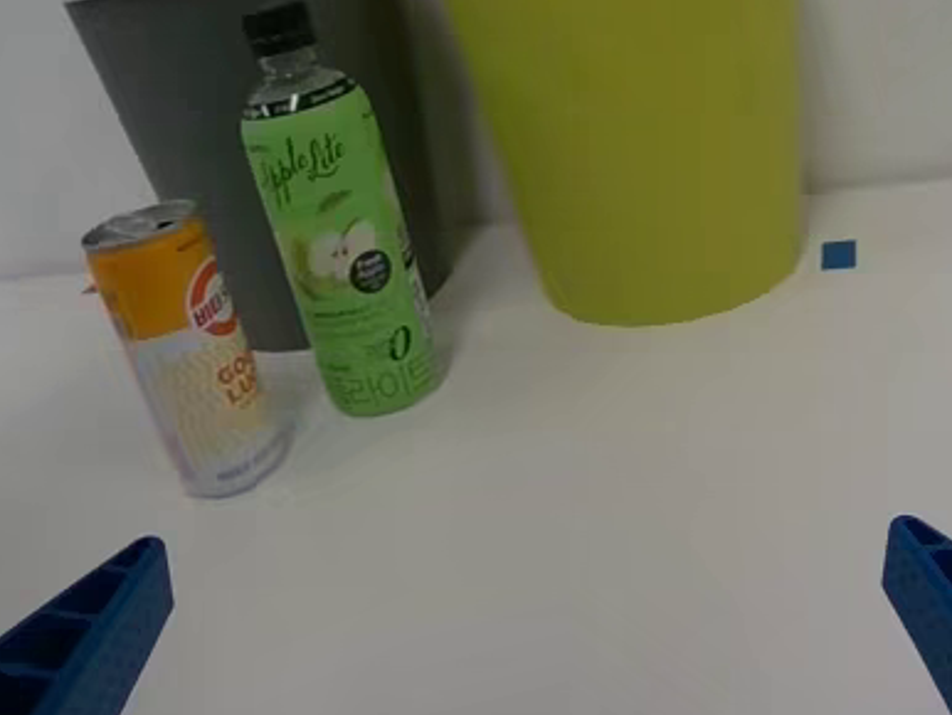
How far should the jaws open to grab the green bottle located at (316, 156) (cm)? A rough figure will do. approx. 6 cm
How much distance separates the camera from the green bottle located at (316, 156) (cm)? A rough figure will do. approx. 44 cm
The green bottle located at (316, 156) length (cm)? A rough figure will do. approx. 20 cm
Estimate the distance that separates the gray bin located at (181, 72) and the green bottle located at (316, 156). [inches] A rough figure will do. approx. 5 in
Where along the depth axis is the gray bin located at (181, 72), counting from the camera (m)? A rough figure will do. approx. 0.50 m
